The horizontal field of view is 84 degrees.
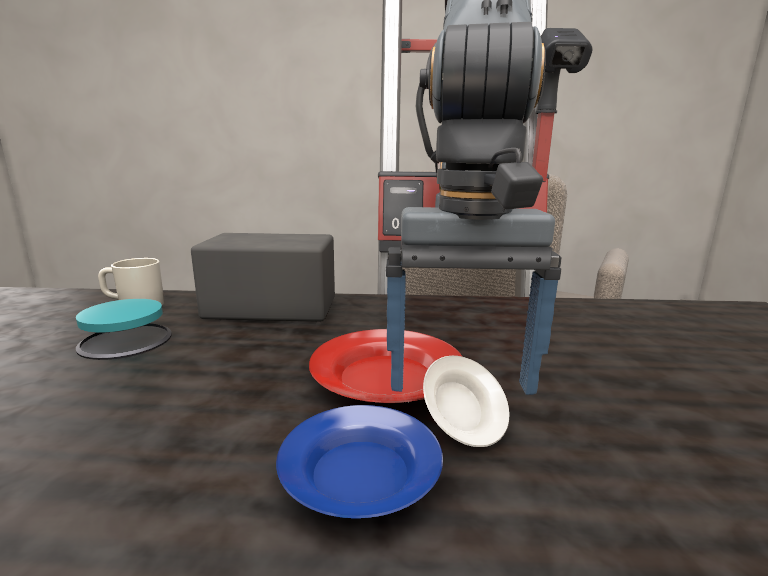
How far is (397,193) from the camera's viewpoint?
3.571 ft

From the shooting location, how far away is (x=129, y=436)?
43.2 centimetres

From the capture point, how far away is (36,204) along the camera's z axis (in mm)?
2835

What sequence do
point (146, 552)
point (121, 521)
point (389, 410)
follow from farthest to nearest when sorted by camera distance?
point (389, 410) > point (121, 521) > point (146, 552)

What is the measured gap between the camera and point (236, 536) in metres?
0.32

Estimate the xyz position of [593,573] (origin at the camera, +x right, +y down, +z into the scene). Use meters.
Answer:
(0.145, 0.198, 0.295)

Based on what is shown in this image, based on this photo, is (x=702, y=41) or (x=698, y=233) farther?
(x=698, y=233)

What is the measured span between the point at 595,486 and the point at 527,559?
109 mm

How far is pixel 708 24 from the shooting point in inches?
95.38

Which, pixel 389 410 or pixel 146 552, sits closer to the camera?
pixel 146 552

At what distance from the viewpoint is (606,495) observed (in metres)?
0.36

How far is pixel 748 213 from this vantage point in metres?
2.50

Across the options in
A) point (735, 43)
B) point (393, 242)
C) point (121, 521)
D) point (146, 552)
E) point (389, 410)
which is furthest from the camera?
point (735, 43)

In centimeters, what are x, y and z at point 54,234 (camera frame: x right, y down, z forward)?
(-223.8, -36.3, 289.2)

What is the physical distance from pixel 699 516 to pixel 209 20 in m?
3.04

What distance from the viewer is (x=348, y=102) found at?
2.60 metres

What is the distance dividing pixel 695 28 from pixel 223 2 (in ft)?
8.89

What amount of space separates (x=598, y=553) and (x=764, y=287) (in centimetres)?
286.7

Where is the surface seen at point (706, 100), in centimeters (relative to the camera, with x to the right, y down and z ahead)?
(192.3, -111.8, 253.8)

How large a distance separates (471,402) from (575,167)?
2.62 m

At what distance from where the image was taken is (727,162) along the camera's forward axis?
2637mm

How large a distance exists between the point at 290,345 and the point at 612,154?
269.6 centimetres

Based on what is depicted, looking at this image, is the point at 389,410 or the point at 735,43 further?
the point at 735,43
